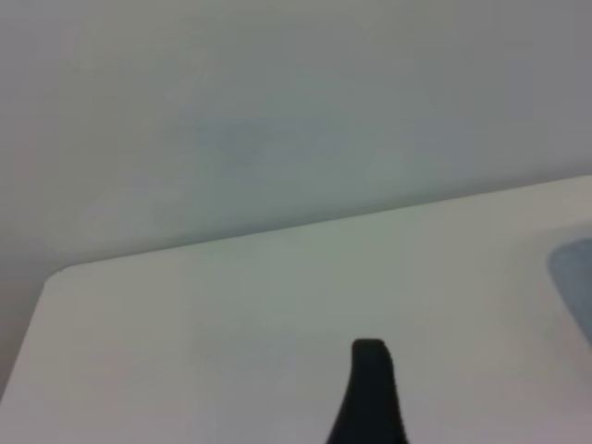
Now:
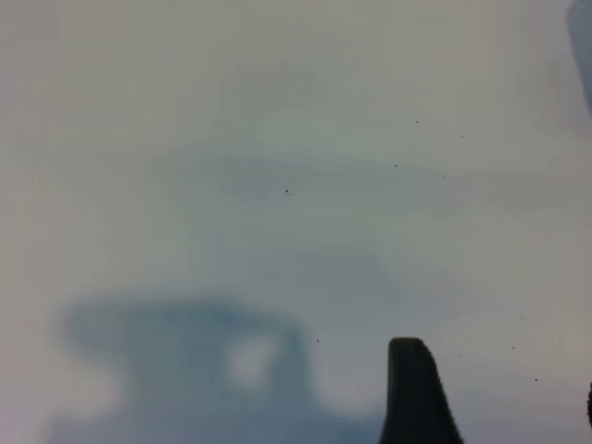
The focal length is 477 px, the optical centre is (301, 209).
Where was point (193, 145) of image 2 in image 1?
out of view
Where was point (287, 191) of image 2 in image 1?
out of view
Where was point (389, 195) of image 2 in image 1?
out of view
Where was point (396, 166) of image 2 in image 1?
out of view
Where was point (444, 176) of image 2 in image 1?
out of view
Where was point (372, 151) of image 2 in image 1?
out of view
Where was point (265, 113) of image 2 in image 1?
out of view
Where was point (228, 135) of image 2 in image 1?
out of view
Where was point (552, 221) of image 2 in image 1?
out of view
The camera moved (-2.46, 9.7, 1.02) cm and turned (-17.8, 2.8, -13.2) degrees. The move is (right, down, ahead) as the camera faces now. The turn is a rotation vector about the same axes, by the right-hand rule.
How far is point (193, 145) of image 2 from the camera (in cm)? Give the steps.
In image 1: out of view, so can't triangulate
Depth: about 26.9 cm
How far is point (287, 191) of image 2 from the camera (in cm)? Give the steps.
In image 1: out of view, so can't triangulate
Depth: about 26.5 cm
